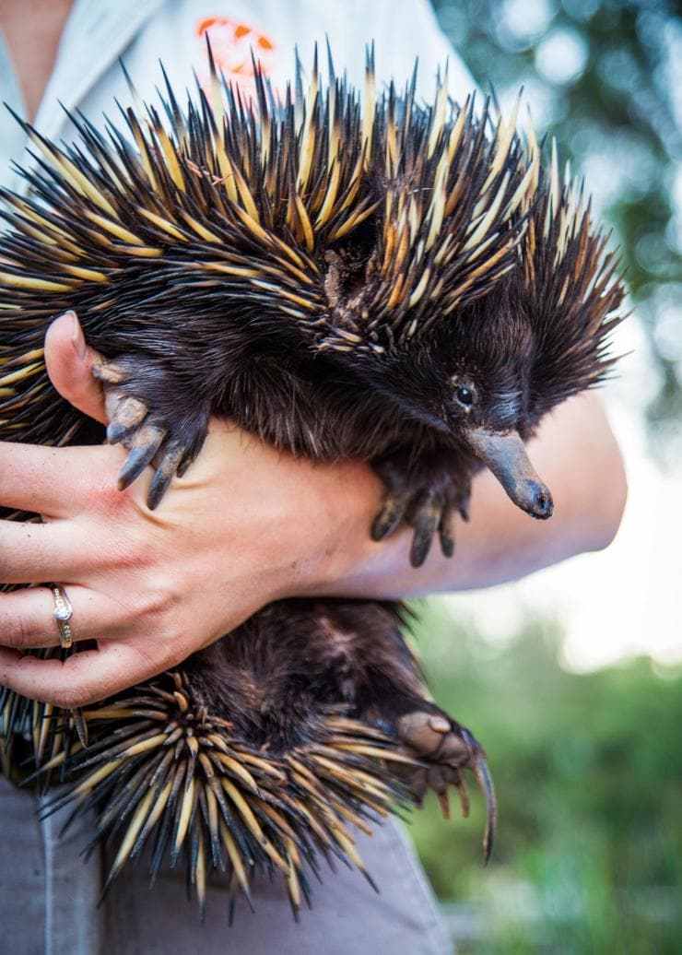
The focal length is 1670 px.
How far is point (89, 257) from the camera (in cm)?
52.3
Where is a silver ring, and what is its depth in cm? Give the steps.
Location: (63, 616)
Edge pixels: (57, 583), (67, 649)
Size in pixels = √((67 - 57)² + (649 - 583)²) = 67 px
True size ≈ 2.0 cm
Distance from the camera = focal length × true size / size in pixels = 1670 × 2.0 / 67 = 49.9 cm
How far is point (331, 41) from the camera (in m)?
0.603
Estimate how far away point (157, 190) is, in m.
0.517
